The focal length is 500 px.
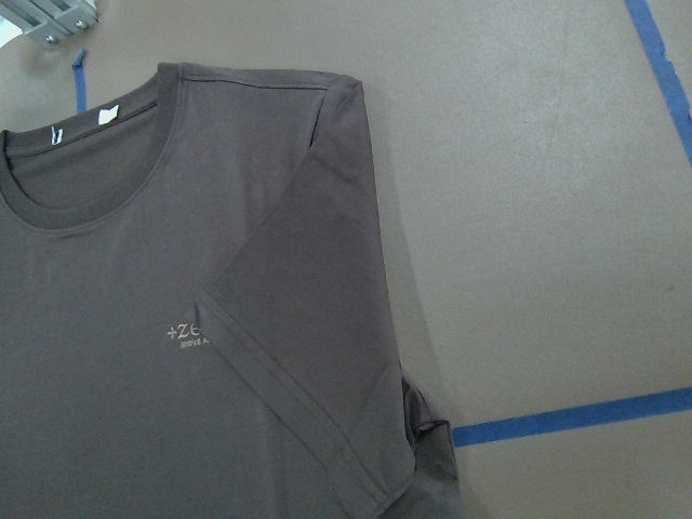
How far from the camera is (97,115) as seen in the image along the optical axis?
15.92 inches

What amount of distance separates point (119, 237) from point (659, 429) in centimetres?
35.8

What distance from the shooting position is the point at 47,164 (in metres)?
0.414

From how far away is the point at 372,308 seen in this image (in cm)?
28.9

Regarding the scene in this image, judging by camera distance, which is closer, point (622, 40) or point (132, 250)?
point (622, 40)

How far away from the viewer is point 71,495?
0.337 m

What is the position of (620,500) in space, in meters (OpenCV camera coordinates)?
(0.129, 0.115, 0.236)

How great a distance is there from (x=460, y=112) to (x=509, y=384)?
16.1 cm

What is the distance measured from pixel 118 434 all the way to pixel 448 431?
22.0 centimetres

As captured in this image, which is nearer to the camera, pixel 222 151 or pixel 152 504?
pixel 152 504

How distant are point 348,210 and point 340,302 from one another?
5.7 cm

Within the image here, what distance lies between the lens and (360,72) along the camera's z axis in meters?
0.334

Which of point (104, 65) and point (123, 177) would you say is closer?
point (123, 177)

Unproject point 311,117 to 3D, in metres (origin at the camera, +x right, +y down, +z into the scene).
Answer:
(-0.024, -0.095, 0.336)

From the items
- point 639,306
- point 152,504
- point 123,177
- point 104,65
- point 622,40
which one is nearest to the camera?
point 639,306

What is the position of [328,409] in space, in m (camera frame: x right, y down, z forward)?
(-0.011, 0.087, 0.288)

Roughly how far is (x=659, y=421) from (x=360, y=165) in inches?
8.19

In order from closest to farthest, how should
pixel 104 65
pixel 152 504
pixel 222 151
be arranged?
pixel 152 504
pixel 222 151
pixel 104 65

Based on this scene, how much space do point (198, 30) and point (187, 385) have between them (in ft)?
0.880

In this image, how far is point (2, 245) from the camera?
0.410m

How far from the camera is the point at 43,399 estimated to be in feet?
1.187

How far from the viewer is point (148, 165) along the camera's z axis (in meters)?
0.376

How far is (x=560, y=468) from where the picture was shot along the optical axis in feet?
0.809
